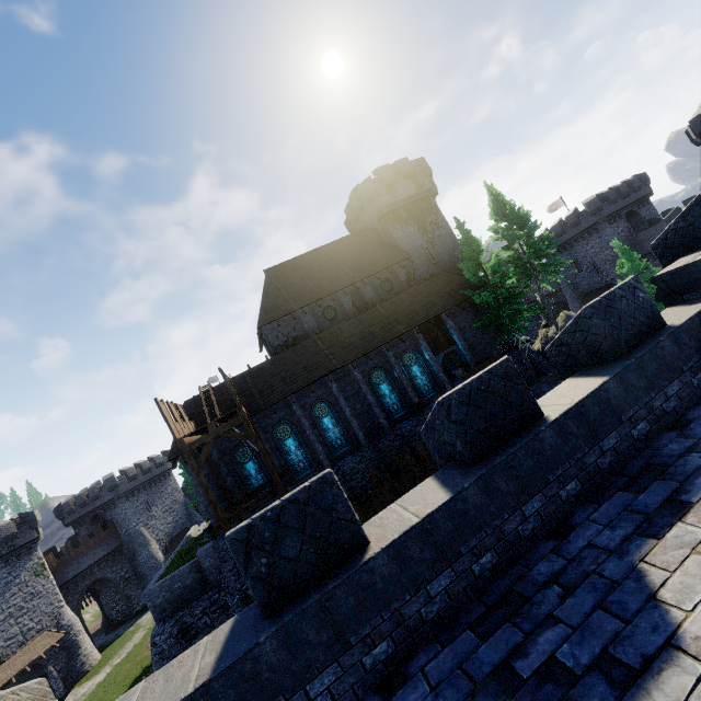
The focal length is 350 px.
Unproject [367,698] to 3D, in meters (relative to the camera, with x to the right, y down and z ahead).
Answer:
(0.17, 3.47, 3.50)

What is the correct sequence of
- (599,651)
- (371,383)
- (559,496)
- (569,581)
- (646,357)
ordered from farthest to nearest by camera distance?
(371,383), (646,357), (559,496), (569,581), (599,651)

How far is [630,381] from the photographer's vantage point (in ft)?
16.7

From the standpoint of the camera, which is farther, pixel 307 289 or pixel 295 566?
pixel 307 289

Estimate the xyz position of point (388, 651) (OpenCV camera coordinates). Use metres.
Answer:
(0.40, 3.15, 3.67)

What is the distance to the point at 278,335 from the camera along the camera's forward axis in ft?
93.8

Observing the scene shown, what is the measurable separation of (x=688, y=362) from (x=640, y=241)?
50.2 m

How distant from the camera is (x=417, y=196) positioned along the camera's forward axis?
111 ft

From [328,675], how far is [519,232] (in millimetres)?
33661

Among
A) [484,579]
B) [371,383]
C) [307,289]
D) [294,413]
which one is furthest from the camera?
[307,289]

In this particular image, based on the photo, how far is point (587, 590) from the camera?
10.9ft

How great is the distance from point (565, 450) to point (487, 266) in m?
24.9

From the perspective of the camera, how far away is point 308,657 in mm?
3490

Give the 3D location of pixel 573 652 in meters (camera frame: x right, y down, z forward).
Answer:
(1.83, 2.48, 2.88)

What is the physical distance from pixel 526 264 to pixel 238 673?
31011mm

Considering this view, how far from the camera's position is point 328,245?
34344 mm

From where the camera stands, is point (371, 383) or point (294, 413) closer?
point (294, 413)

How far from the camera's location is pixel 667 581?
3.03m

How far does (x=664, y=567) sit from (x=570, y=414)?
1928mm

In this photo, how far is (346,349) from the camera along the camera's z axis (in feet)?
87.2

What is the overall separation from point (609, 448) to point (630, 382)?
3.46ft

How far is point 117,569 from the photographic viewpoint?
150 ft

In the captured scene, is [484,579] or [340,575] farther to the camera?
[484,579]
